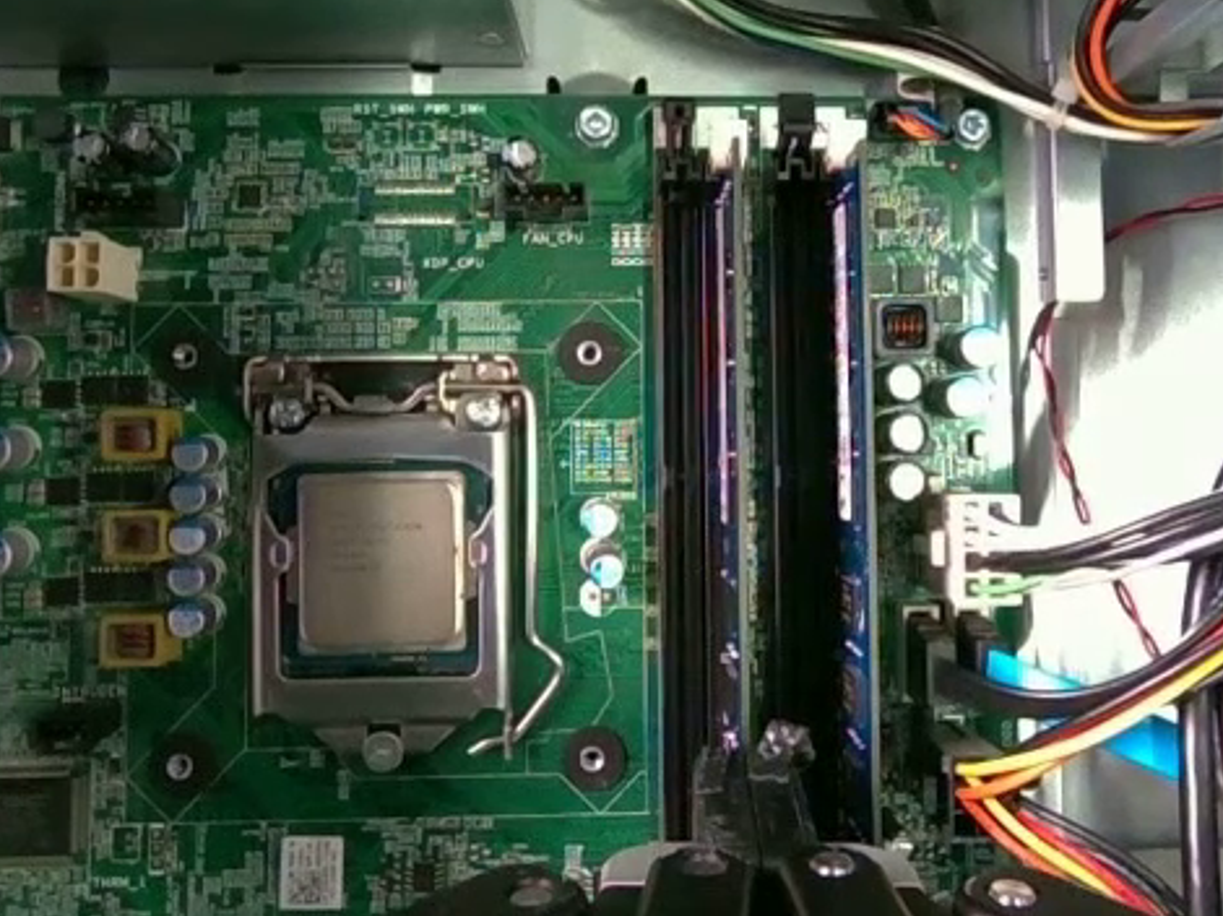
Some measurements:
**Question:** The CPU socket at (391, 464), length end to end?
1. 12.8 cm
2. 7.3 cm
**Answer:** 2

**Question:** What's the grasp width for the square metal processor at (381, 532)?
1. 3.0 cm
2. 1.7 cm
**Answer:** 1

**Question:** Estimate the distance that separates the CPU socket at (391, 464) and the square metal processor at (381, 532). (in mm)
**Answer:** 12 mm.

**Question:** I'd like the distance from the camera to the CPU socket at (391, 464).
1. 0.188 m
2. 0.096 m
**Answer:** 1

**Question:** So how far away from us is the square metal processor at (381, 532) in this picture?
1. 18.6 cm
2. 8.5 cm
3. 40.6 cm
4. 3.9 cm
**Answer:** 1

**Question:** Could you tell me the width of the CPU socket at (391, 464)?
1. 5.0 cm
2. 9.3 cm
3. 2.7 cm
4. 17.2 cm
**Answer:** 1

